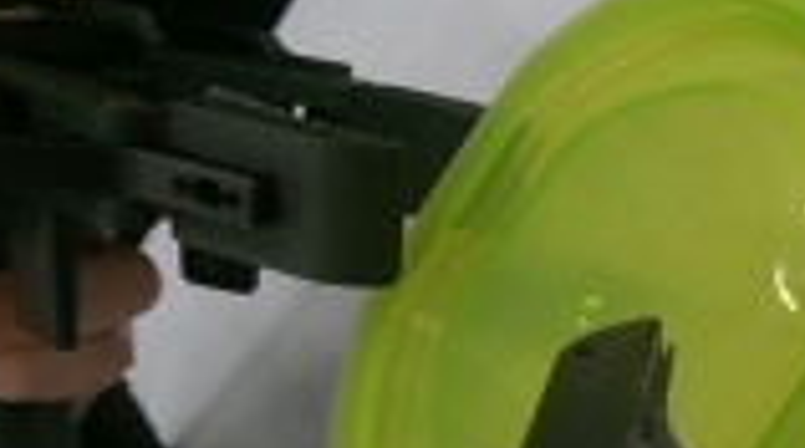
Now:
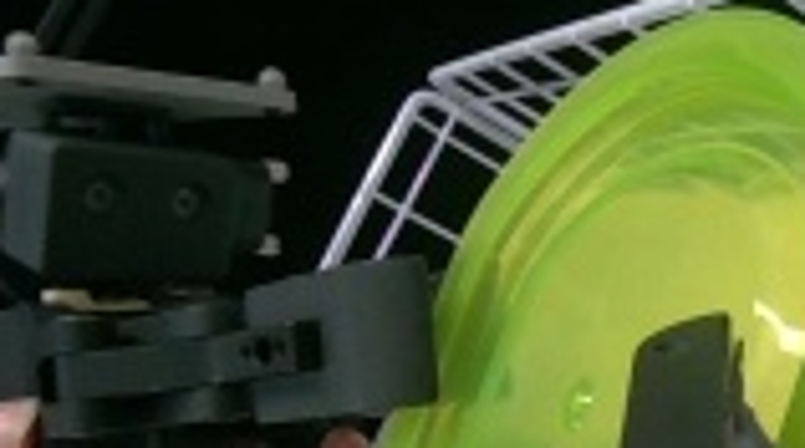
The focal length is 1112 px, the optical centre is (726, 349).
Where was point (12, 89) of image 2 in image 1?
moved
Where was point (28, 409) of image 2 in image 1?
moved
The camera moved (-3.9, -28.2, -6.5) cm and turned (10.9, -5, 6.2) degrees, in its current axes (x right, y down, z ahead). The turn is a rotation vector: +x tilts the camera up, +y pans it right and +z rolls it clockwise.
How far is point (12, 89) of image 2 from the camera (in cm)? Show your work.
Same point in image 1: it moved, so can't triangulate
Depth by eye ≈ 22.6 cm
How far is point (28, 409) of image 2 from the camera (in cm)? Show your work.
Same point in image 1: it moved, so can't triangulate
Depth by eye ≈ 19.9 cm
